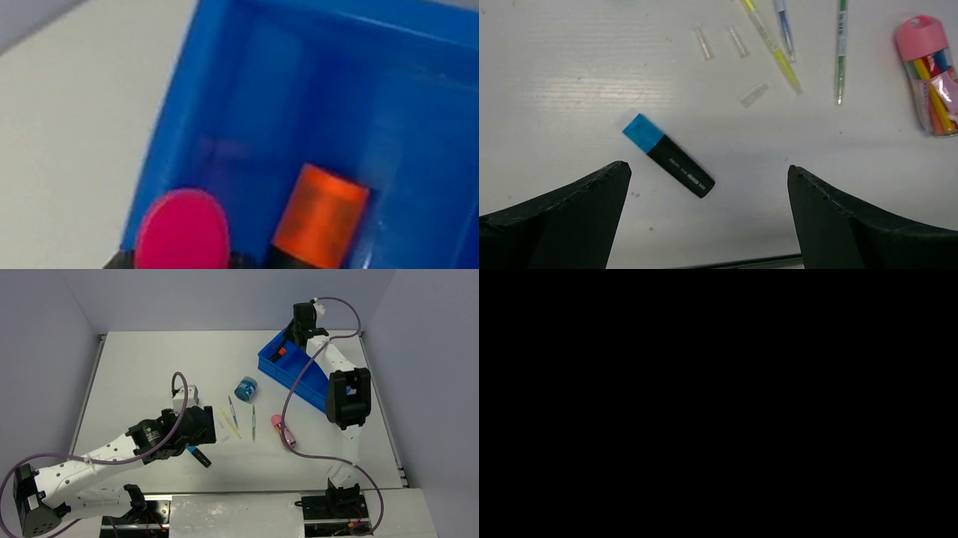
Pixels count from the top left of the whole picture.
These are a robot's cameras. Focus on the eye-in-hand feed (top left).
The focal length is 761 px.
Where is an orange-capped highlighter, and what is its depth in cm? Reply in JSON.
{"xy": [313, 223], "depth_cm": 26.8}
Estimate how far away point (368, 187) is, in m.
0.278
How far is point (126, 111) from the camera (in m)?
0.333
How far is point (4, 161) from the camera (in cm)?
36.2
